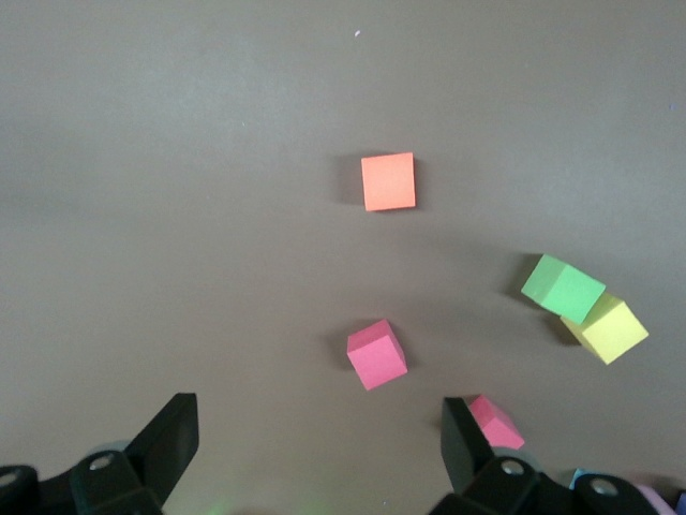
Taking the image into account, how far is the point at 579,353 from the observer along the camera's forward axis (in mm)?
596

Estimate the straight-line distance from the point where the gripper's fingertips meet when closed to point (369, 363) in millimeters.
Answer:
386

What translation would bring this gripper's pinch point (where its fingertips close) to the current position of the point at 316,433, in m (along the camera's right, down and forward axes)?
(-0.035, 0.201, 0.471)

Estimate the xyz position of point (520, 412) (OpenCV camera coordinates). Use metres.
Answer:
(0.261, 0.226, 0.620)

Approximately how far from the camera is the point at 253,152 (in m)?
0.543

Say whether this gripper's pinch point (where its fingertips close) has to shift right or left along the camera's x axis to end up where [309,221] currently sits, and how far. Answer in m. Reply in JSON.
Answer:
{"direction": "left", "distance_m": 0.040}

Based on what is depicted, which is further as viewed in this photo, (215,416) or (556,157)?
(215,416)

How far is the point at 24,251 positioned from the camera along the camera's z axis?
1.901ft

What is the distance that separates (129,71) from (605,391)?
2.599ft

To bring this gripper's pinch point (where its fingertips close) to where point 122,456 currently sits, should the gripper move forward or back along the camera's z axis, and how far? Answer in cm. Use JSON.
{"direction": "back", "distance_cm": 5.3}

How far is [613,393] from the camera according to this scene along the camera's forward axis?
0.610 m

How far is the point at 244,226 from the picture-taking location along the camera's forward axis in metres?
0.565

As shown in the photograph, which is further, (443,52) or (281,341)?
(281,341)

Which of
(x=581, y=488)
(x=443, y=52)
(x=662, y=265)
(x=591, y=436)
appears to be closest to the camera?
(x=581, y=488)

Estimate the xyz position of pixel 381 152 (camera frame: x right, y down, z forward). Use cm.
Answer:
(4.5, -14.2, 53.9)

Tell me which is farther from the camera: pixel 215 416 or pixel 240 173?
pixel 215 416

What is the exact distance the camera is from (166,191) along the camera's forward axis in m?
0.556

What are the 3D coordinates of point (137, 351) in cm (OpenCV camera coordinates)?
(-30.8, 13.2, 61.1)

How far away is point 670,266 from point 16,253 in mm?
910

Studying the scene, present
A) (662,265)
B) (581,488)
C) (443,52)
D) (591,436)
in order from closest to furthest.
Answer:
(581,488), (443,52), (662,265), (591,436)

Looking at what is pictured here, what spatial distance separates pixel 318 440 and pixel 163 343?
276 mm

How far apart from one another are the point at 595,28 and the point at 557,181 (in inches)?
7.28

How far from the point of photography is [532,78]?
51.5 centimetres

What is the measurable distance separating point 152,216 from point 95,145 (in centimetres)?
11.5

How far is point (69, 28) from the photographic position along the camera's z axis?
513mm

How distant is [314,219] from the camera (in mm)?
561

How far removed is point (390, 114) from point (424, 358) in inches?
13.46
